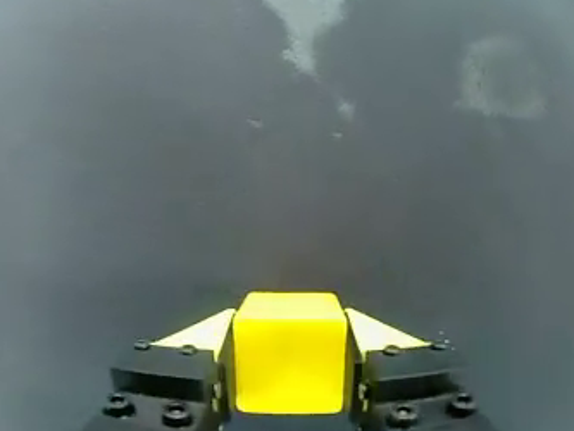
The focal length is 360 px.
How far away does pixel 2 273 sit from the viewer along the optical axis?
147 mm

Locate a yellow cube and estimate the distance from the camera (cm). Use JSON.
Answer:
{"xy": [288, 350], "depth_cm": 9.8}

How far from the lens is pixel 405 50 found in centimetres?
13.4

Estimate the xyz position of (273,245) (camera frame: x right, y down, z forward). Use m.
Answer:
(-0.005, 0.011, 0.137)

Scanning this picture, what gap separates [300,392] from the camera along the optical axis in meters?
0.098

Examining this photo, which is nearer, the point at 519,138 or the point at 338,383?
the point at 338,383

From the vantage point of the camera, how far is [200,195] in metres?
0.139

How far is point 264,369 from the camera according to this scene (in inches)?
3.88

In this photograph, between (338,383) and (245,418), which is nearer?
(338,383)

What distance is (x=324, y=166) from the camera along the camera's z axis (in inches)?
5.35

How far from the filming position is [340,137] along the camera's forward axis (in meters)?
0.136

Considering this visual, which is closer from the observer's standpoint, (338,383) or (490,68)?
(338,383)

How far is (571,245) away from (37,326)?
25.6 centimetres

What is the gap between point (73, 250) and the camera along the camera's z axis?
144mm

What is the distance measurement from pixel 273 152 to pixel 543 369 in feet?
0.518

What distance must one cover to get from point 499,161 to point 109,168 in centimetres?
16.5

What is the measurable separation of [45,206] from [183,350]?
114 mm

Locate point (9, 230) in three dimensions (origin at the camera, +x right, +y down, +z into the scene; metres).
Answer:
(-0.142, 0.012, 0.147)
